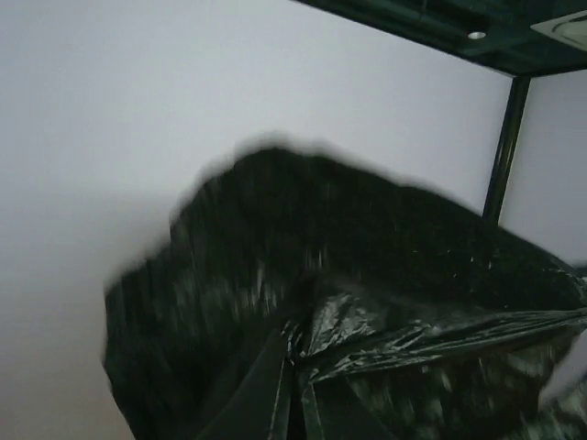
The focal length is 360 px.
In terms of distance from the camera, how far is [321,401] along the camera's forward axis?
60 millimetres

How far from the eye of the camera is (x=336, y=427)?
2.05 inches

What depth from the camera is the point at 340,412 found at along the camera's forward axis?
55mm
